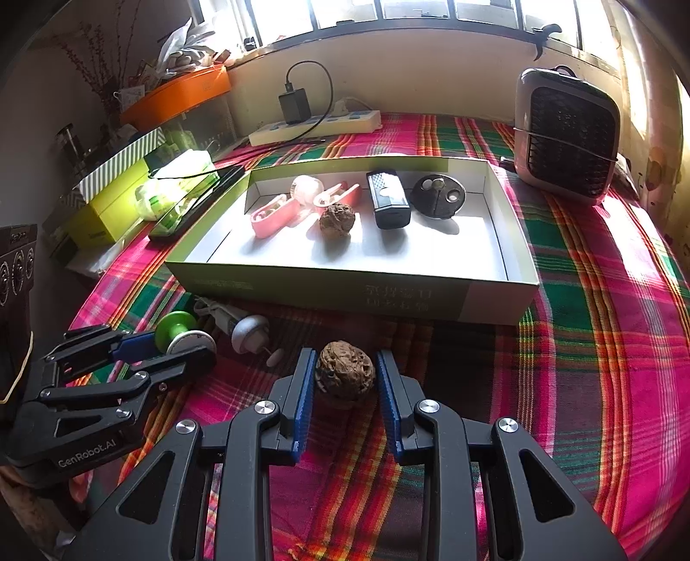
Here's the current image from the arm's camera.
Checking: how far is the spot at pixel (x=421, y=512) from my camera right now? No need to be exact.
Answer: Maybe 81 millimeters.
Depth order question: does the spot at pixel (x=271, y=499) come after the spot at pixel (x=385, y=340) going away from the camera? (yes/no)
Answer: no
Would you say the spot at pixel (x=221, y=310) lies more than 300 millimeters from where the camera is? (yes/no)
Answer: no
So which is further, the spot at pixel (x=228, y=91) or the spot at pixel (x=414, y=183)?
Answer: The more distant is the spot at pixel (x=228, y=91).
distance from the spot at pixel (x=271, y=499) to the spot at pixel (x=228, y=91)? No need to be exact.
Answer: roughly 705 millimeters
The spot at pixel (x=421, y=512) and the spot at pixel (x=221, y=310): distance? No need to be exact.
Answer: Roughly 161 millimeters in a straight line.
